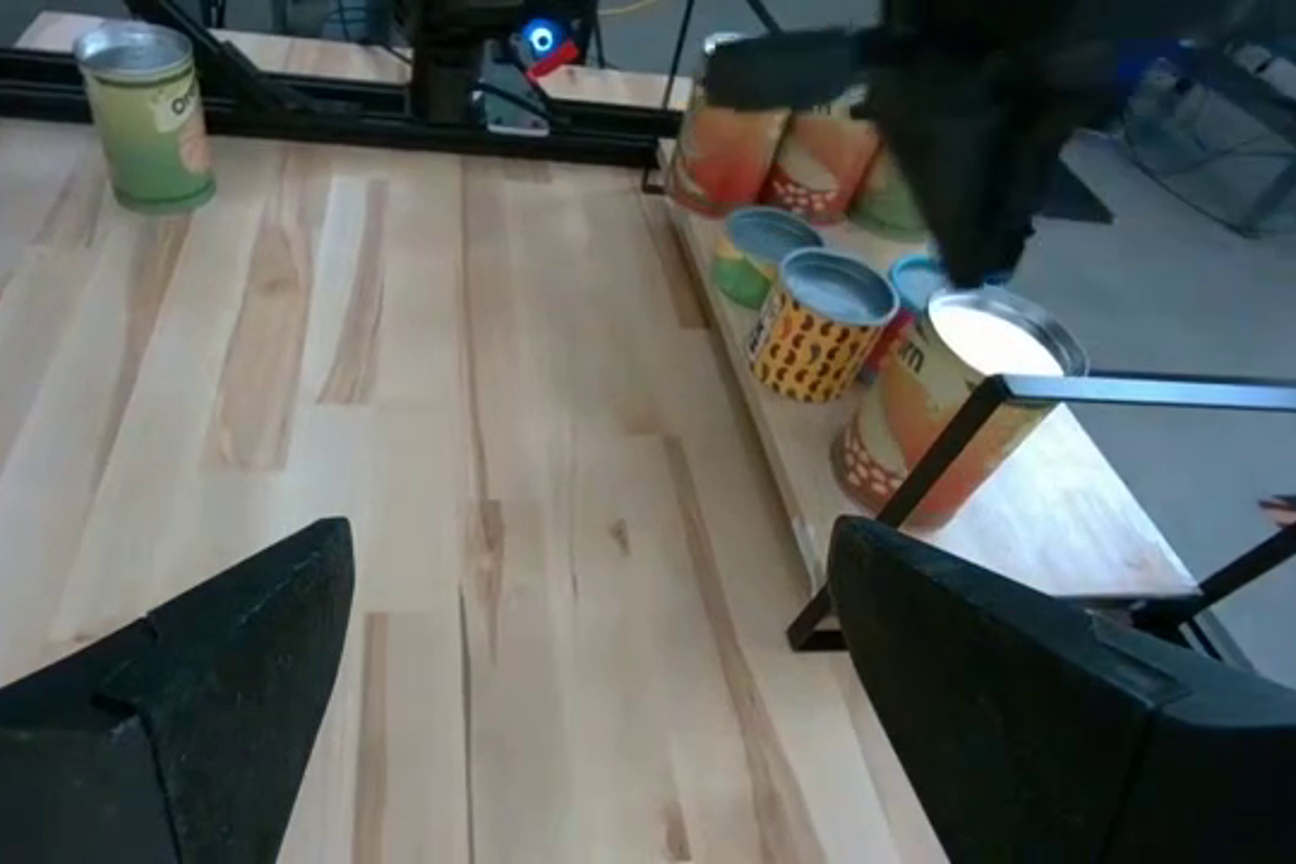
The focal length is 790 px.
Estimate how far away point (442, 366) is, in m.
0.472
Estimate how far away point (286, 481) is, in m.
0.400
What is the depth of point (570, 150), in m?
0.646
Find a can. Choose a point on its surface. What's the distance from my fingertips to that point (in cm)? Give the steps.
Where the fingertips would meet: at (612, 561), depth ≈ 10.9 cm
Can: at (135, 56), depth ≈ 47.8 cm
Ahead = object depth - fingertip depth = 47.8 - 10.9 = 36.9 cm
Right of the fingertips ≈ -25.7 cm
Down from the fingertips ≈ -24.7 cm
Distance = sqrt(ahead^2 + right^2 + down^2) = sqrt(36.9^2 + (-25.7)^2 + (-24.7)^2) = 51.3 cm
